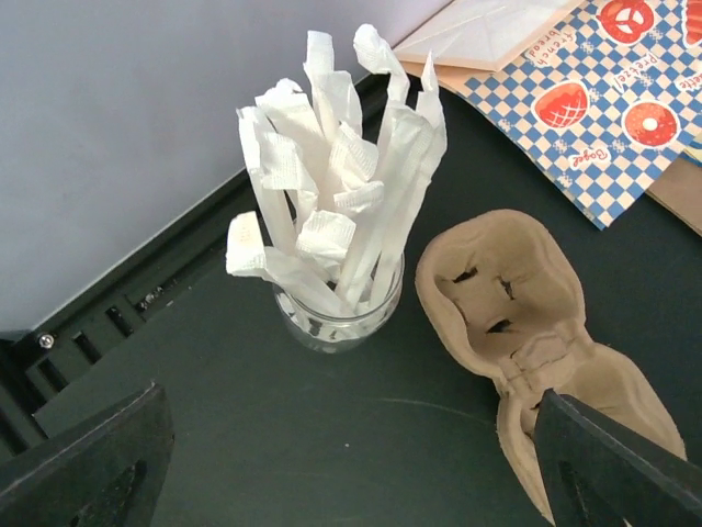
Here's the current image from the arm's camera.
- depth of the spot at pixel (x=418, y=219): 14.1 in
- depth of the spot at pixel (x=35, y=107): 8.4 in
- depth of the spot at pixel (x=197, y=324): 12.6 in
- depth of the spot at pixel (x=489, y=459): 12.2 in
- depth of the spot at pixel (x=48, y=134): 9.1 in
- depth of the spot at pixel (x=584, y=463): 3.0 in
